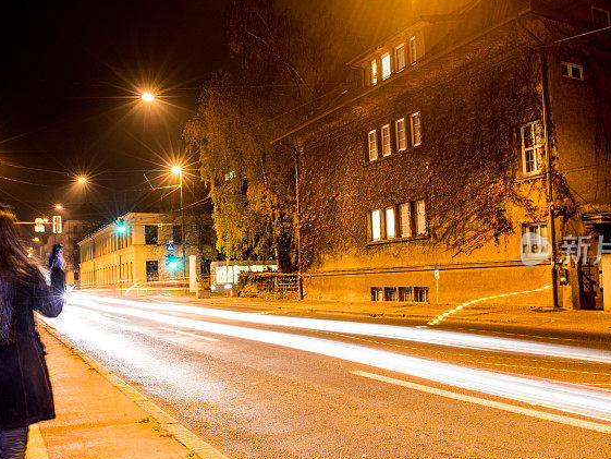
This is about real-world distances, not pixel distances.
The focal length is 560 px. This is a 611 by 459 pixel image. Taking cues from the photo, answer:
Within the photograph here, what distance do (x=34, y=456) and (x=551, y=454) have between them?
4.45m

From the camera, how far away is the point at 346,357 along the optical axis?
10341 millimetres

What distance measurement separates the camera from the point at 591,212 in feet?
60.6

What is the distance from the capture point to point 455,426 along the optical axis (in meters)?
5.58

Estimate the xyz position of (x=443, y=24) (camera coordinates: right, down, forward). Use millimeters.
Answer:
(5942, -8762, 24176)

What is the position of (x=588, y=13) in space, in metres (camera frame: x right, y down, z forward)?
(10.34, -7.86, 20.40)

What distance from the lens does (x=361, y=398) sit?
7023 millimetres

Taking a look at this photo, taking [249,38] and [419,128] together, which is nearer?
[419,128]

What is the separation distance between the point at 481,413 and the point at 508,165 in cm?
1552

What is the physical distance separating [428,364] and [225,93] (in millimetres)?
26929

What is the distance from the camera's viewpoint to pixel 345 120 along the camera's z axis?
29.3 m

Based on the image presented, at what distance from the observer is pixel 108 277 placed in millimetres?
79688

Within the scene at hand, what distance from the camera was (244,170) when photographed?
33447mm

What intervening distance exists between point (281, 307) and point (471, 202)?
35.0 ft

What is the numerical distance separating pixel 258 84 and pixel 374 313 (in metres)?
18.4

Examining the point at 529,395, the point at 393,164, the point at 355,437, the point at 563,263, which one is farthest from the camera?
the point at 393,164

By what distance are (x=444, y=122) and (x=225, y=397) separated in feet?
59.2

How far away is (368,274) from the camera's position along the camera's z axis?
1080 inches

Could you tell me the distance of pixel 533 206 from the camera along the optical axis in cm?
1883

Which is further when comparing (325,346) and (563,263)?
(563,263)

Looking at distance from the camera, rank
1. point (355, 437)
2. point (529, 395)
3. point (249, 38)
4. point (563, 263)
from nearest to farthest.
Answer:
point (355, 437), point (529, 395), point (563, 263), point (249, 38)

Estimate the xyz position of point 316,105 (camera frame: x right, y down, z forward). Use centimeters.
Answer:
(67, -734, 3355)
